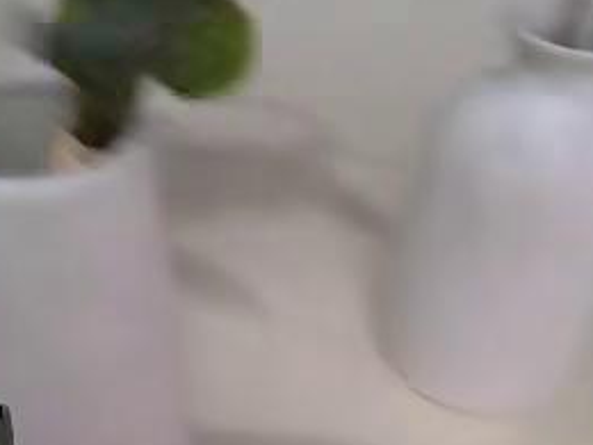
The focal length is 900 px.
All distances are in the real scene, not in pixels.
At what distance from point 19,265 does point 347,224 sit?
0.238 meters

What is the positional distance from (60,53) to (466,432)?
0.649 ft

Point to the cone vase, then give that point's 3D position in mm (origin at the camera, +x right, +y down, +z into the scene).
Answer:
(46, 329), at (-54, 23, 190)

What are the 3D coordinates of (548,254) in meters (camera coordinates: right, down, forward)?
(0.077, 0.010, 0.280)

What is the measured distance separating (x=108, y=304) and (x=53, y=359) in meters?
0.017

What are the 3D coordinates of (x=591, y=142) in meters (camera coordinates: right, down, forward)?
(0.085, -0.022, 0.268)

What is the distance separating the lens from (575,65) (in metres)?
0.269

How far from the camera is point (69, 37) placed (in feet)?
0.576

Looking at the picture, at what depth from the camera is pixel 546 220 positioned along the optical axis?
0.905 ft

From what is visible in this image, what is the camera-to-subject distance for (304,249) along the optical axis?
0.388m

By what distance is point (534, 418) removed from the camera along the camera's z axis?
0.317 meters

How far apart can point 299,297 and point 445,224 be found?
0.285 feet

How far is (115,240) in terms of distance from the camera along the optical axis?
0.192m

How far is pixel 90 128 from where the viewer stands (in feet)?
0.634

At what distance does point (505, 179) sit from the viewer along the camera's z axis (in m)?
0.277

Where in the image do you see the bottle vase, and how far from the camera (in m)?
(518, 240), 0.280 m
